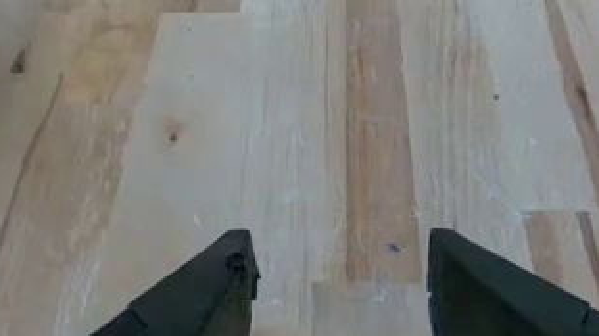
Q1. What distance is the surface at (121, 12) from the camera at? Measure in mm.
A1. Close to 348 mm.

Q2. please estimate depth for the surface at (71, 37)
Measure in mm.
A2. Roughly 337 mm from the viewpoint.

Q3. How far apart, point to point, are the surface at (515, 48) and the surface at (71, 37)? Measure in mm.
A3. 237 mm

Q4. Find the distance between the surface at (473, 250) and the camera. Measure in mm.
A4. 97 mm.

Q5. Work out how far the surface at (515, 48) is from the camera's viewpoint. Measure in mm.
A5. The surface at (515, 48) sits about 321 mm away.

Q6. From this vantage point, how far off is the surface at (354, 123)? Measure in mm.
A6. 296 mm from the camera.

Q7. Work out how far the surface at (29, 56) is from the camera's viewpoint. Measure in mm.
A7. Approximately 329 mm.

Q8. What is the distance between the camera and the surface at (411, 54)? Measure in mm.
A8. Maybe 321 mm.

